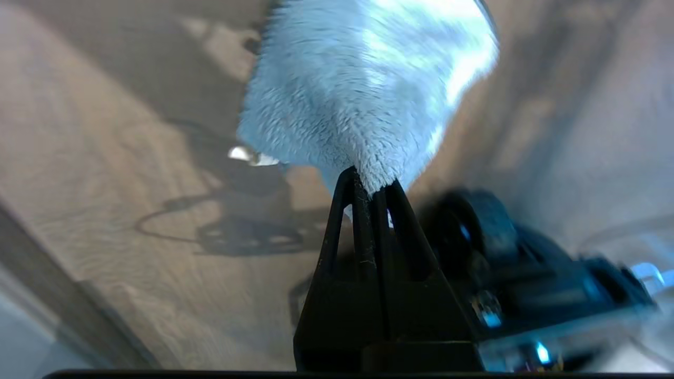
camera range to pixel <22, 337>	0.42 metres
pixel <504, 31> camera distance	0.38 metres
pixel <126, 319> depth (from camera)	0.60 metres
